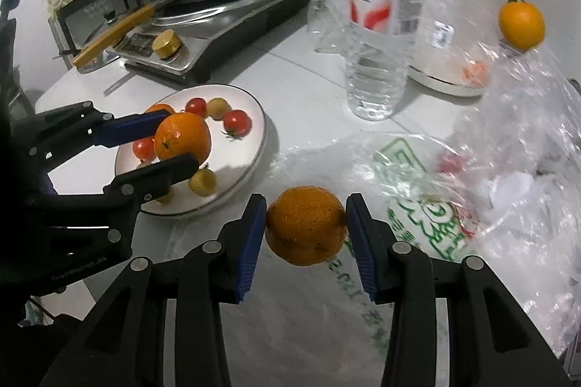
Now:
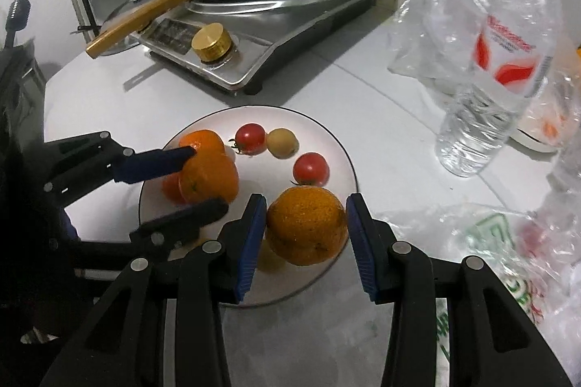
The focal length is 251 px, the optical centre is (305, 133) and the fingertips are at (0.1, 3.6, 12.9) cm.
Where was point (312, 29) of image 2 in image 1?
[245, 23]
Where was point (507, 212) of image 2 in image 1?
[409, 137]
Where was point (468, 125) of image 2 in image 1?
[361, 72]
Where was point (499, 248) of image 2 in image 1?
[411, 173]
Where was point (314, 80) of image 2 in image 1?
[251, 67]
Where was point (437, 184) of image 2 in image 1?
[347, 128]
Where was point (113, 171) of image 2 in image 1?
[93, 136]
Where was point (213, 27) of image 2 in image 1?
[167, 32]
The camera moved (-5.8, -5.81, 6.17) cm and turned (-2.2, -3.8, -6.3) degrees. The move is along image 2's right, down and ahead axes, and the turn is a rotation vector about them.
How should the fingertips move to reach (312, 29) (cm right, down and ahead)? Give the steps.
Same point in image 1: (245, 23)
Lens distortion: too large to triangulate
Depth by eye: about 29.2 cm
Right of the camera: about 0.9 cm
Down from the camera: about -12.9 cm
From the fingertips = (right, down, depth) - fingertips = (0.9, -12.9, 29.2) - (0.1, 3.6, 12.9) = (0.8, -16.5, 16.3) cm
Between the fingers? no
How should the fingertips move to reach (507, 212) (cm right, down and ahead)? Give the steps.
Same point in image 1: (409, 137)
Lens distortion: too large to triangulate
Depth by eye: about 15.0 cm
Right of the camera: about 16.8 cm
Down from the camera: about 6.6 cm
From the fingertips = (right, down, depth) - fingertips = (16.8, 6.6, 15.0) - (0.1, 3.6, 12.9) = (16.7, 3.0, 2.1) cm
Between the fingers? no
